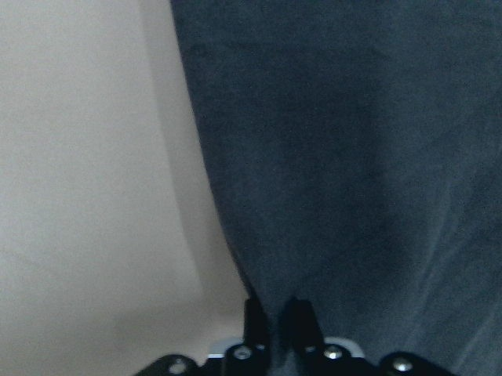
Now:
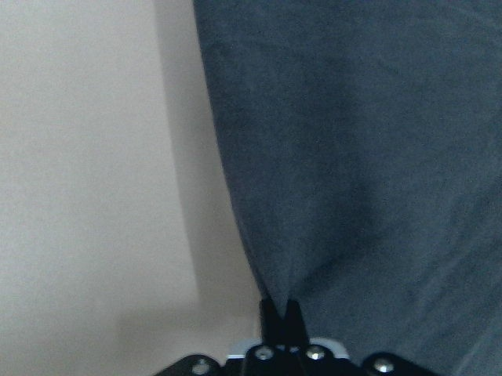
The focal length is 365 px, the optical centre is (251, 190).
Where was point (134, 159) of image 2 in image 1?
[41, 150]
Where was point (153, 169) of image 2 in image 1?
[61, 161]
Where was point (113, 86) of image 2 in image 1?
[23, 70]
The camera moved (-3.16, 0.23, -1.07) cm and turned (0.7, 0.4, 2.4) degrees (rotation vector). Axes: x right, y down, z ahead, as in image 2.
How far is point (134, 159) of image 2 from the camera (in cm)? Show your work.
Same point in image 1: (41, 150)
Lens distortion: small
Without the rotation = (41, 150) rotated by (-0.7, -0.4, -2.4) degrees = (36, 163)
Parallax in x = 36 − 134 = -98 px
Pixels from centre = 36 − 251 = -215 px
Depth = (focal length × move right − pixels from centre × move ahead) / parallax = (365 × (-3.16) − (-215) × (-1.07)) / (-98) = (-1153.4 − 230.05) / (-98) = -1383.45 / (-98) = 14.1 cm
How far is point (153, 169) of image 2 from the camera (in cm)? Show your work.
Same point in image 1: (61, 161)
Lens distortion: small
Without the rotation = (61, 161) rotated by (-0.7, -0.4, -2.4) degrees = (57, 173)
Parallax in x = 57 − 153 = -96 px
Pixels from centre = 57 − 251 = -194 px
Depth = (focal length × move right − pixels from centre × move ahead) / parallax = (365 × (-3.16) − (-194) × (-1.07)) / (-96) = (-1153.4 − 207.58) / (-96) = -1360.98 / (-96) = 14.2 cm
